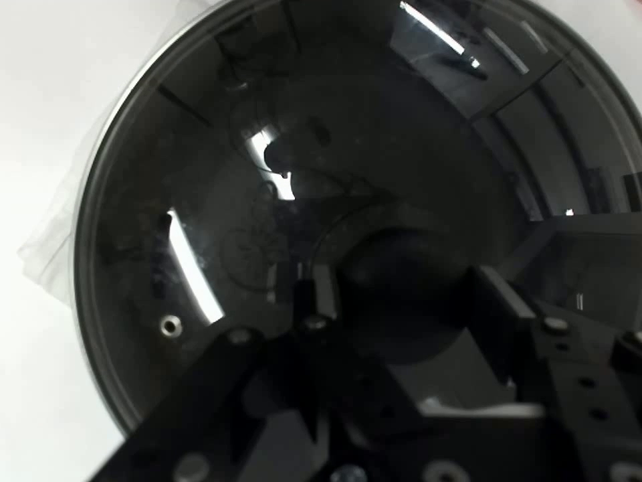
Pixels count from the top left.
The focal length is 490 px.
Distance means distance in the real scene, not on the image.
Pixel (505,424) and pixel (65,416) are 33.4 centimetres apart.
In camera coordinates, pixel (505,424) has a depth of 9.6 centimetres.
Looking at pixel (350,430) and pixel (87,212), what sits nearer the lens is pixel (350,430).
The camera is separated from pixel (111,325) by 20.5 centimetres.
